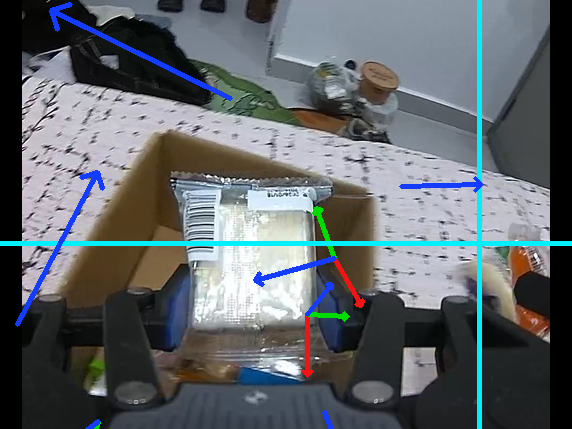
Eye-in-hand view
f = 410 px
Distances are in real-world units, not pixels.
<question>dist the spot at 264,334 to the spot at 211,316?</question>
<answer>0.8in.</answer>
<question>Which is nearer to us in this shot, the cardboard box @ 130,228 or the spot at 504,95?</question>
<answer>The cardboard box @ 130,228.</answer>
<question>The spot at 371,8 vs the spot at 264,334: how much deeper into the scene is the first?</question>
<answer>40.9in.</answer>
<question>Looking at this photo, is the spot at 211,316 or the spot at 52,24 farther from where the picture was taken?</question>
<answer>The spot at 52,24.</answer>
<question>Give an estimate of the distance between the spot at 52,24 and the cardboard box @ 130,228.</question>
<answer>48.6in.</answer>
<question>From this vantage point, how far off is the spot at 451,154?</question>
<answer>54.0in.</answer>
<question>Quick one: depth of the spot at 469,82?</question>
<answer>53.0in.</answer>
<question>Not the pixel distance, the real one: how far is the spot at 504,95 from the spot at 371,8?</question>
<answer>25.3in.</answer>
